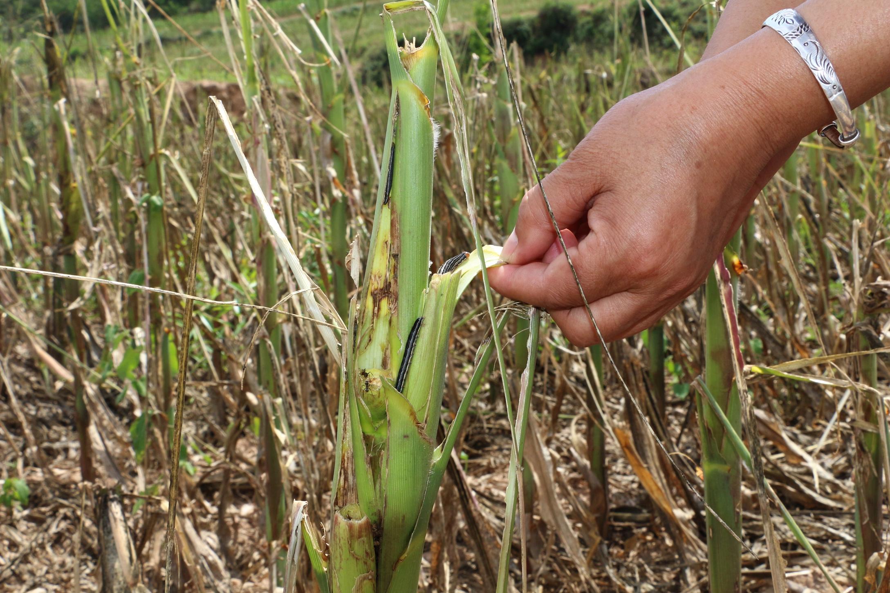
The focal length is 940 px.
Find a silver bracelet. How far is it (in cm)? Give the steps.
Pixel: (820, 70)
Edges: (784, 10), (853, 141)
Apparent size = sqrt((853 - 784)^2 + (141 - 10)^2) = 148 px
Actual size ≈ 6.0 cm
Distance from the camera = focal length * actual size / apparent size = 940 * 6.0 / 148 = 38.1 cm
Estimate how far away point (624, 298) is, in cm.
40.6
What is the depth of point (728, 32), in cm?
45.9
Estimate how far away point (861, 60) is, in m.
0.384
